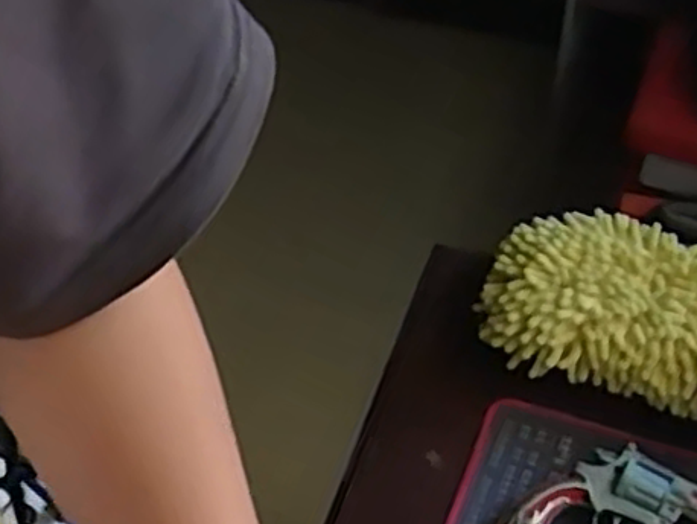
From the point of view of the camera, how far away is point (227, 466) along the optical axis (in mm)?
355

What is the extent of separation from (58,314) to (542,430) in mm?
471

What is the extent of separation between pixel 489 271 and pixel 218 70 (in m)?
0.48

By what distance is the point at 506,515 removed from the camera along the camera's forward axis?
655 mm

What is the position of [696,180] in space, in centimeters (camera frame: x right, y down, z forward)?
(43.7, -10.3, 120.3)

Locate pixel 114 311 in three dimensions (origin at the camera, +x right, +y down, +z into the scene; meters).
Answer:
(-0.079, 0.017, 0.335)

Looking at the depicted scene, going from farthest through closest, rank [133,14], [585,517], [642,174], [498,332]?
[642,174] > [498,332] > [585,517] > [133,14]

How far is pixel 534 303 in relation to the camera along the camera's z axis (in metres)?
0.71

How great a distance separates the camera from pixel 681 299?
69.1 cm

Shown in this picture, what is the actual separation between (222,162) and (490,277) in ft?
1.52

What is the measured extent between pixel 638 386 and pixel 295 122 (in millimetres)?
1196

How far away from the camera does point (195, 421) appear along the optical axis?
345 mm

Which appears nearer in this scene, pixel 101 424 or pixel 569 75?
pixel 101 424

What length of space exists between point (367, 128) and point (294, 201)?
0.18 metres

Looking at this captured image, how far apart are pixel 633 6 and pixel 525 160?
0.912 ft

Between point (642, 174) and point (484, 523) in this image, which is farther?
point (642, 174)

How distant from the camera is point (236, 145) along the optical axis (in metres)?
0.33

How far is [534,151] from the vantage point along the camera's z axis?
1.50 meters

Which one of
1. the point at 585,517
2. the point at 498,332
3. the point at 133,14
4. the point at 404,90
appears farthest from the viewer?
the point at 404,90

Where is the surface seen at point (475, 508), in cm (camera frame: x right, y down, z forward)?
(8.9, 17.3, 67.2)

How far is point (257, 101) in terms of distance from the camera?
334 millimetres

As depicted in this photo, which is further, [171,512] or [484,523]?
[484,523]

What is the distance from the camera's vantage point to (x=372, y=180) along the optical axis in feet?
5.65
